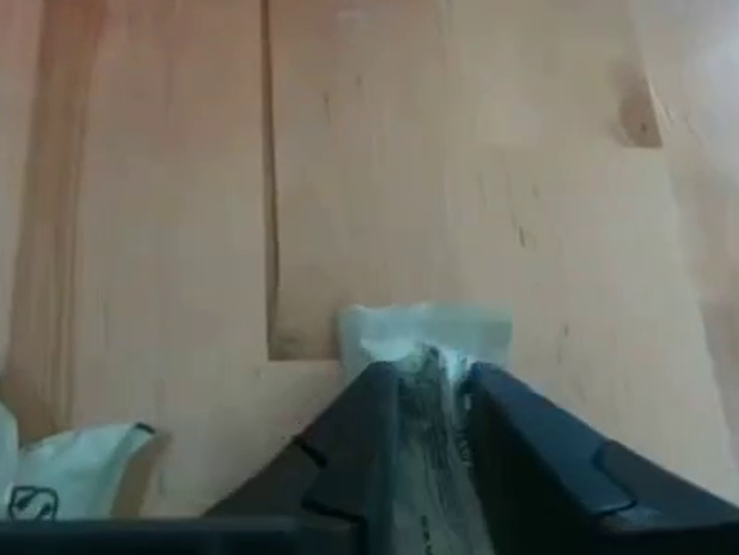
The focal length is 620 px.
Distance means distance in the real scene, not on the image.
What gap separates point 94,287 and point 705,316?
0.390ft

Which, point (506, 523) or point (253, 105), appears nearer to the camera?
point (506, 523)

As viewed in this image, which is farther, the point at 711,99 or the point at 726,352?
the point at 711,99

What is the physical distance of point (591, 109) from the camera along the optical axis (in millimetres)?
138

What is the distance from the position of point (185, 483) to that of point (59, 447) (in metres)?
0.020

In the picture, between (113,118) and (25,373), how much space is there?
50mm

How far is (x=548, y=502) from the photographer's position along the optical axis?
0.071 m

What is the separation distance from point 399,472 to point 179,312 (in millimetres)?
48

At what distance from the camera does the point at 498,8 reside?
5.63 inches

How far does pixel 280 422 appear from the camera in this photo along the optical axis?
0.353 feet

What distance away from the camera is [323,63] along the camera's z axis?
13.2 centimetres

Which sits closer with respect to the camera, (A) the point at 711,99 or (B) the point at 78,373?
(B) the point at 78,373

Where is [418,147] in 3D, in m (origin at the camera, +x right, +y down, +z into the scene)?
(0.010, -0.027, 0.129)

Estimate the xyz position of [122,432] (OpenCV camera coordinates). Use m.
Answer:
(-0.039, 0.025, 0.099)

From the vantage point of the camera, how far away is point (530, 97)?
5.37 inches

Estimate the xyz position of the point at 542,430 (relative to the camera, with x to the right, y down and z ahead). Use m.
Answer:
(0.022, 0.020, 0.079)

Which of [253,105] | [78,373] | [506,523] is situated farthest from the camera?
[253,105]

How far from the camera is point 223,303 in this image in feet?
0.371

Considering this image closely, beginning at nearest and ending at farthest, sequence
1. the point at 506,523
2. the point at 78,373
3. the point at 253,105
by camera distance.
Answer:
the point at 506,523
the point at 78,373
the point at 253,105

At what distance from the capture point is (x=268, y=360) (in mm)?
111

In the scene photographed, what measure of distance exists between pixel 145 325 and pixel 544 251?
0.254 feet

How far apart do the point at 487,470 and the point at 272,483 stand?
0.138 ft

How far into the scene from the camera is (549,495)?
2.76 inches
